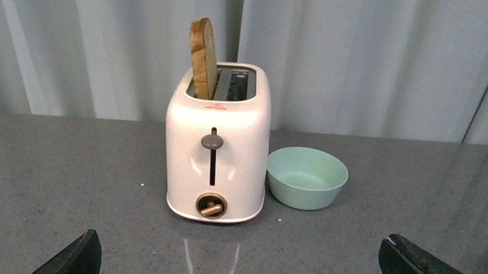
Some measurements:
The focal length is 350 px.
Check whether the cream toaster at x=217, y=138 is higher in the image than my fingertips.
Yes.
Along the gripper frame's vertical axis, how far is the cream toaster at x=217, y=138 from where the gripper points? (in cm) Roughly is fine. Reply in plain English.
The gripper's vertical error to the cream toaster at x=217, y=138, expressed in its own frame, is 9 cm down.
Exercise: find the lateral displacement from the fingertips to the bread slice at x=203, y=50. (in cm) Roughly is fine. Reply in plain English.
Lining my fingers up with the bread slice at x=203, y=50 takes a sideways move of 1 cm left.
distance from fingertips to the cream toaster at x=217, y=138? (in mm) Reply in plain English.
The straight-line distance between the gripper tips and the cream toaster at x=217, y=138 is 271 mm.
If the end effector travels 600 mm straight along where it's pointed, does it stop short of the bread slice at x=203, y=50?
No.
